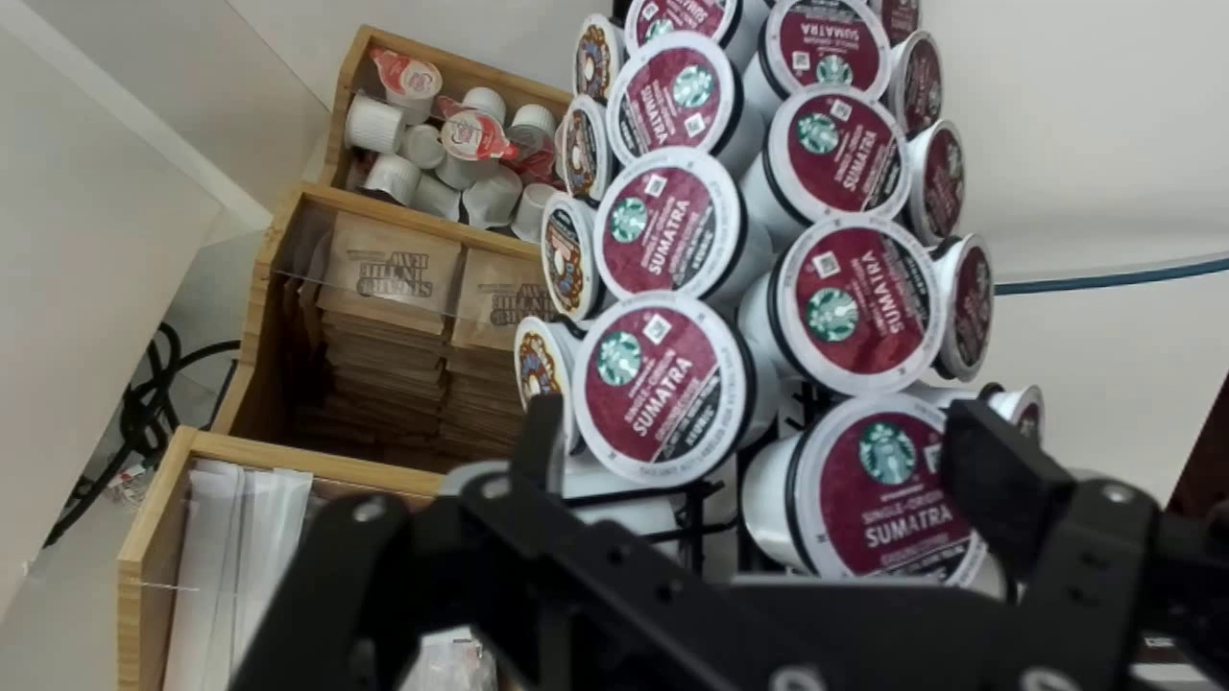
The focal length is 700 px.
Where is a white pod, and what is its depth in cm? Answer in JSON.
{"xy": [676, 392], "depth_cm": 18.2}
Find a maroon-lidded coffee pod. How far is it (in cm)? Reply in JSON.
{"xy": [936, 200], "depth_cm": 22.6}
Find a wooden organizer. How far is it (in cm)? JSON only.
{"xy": [147, 564], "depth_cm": 25.5}
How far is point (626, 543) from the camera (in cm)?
9.4
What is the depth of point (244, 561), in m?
0.296
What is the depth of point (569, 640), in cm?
9.8
